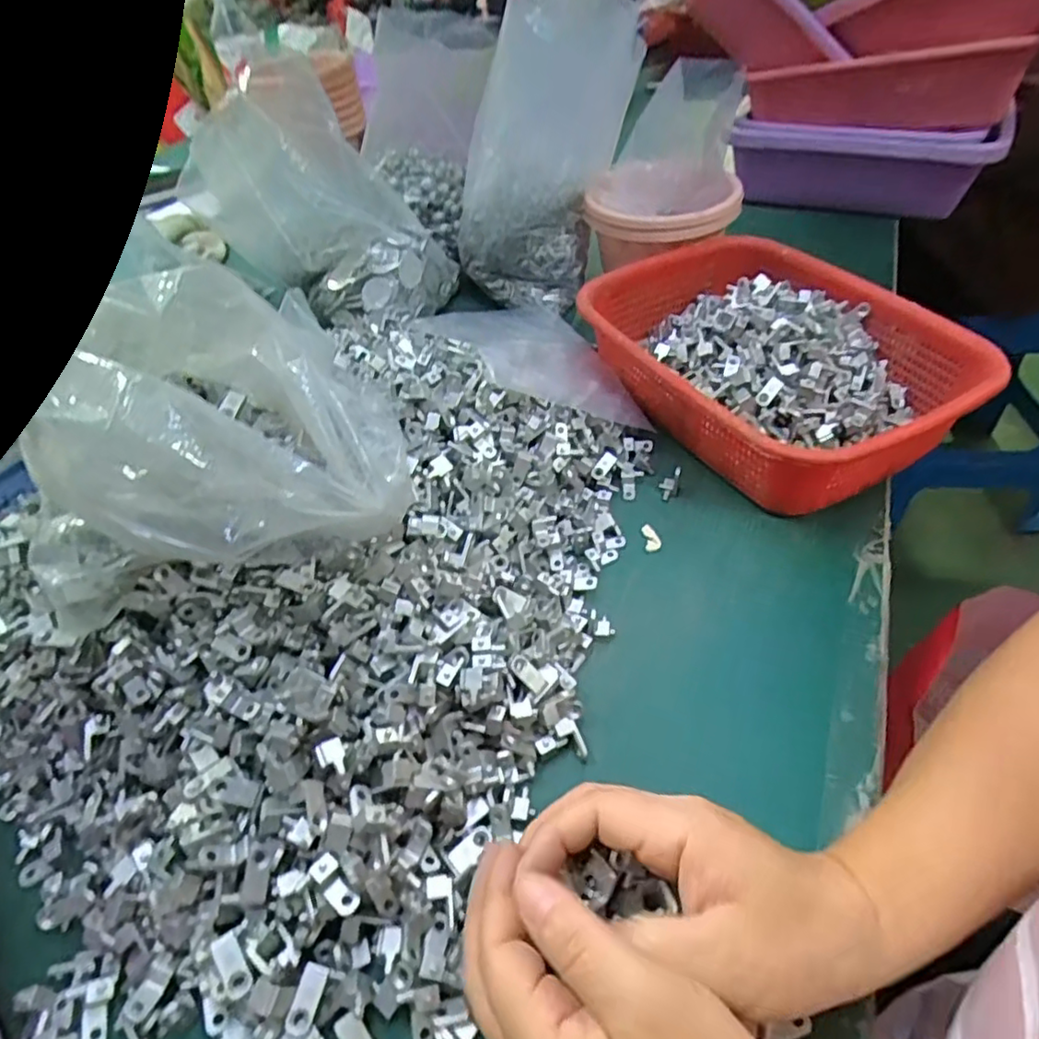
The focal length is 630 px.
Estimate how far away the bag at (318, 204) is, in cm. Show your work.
Edge pixels: (251, 61), (435, 312)
True span ≈ 29.9 cm
Span in pixels = √((435 − 251)² + (312 − 61)²) = 311 px
Depth = focal length × true span ÷ span in pixels = 630 × 29.9 ÷ 311 = 60.6 cm
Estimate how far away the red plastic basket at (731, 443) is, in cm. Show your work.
Edge pixels: (584, 284), (929, 452)
True span ≈ 30.0 cm
Span in pixels = √((929 − 584)² + (452 − 284)²) = 384 px
Depth = focal length × true span ÷ span in pixels = 630 × 30.0 ÷ 384 = 49.2 cm
